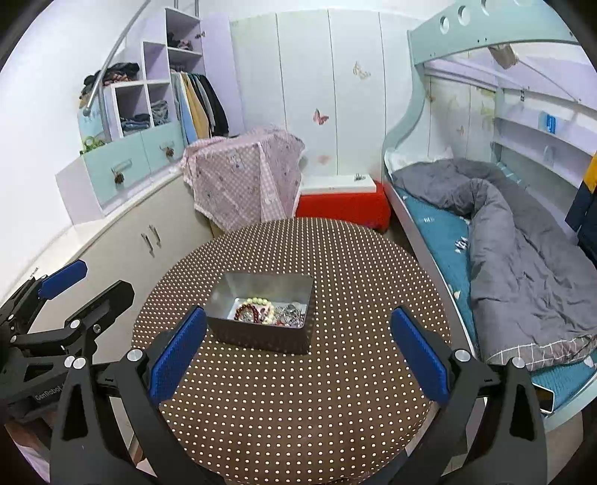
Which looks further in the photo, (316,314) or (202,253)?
(202,253)

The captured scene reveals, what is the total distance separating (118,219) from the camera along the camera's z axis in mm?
700

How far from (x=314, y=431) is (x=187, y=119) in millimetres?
1539

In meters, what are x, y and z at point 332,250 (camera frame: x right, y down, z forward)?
(0.071, 0.015, 0.478)

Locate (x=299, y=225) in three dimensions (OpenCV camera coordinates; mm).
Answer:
(3, -43, 573)

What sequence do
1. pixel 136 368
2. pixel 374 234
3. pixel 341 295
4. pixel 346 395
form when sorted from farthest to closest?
pixel 374 234 → pixel 341 295 → pixel 346 395 → pixel 136 368

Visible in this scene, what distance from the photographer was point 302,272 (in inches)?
17.00

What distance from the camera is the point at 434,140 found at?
1515 millimetres

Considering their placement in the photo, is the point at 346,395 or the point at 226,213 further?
the point at 226,213

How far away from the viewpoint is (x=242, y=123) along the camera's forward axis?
5.211 feet

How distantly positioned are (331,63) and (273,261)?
164.1 centimetres

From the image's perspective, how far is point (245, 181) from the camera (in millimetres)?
1177

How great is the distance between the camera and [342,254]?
1.523 feet

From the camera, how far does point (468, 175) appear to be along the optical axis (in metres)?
1.181

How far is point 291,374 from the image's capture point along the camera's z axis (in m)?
0.267

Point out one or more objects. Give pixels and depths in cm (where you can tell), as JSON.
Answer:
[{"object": "cream cabinet", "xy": [123, 243], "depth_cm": 72.9}, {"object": "pale green bead bracelet", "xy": [258, 300]}, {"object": "grey duvet", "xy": [522, 261]}, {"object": "round brown polka-dot table", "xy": [298, 402], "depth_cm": 23.2}, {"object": "open metal tin", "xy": [223, 294], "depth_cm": 34.4}]

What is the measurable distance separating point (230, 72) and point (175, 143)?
0.768m

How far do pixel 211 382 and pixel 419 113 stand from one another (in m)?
1.978
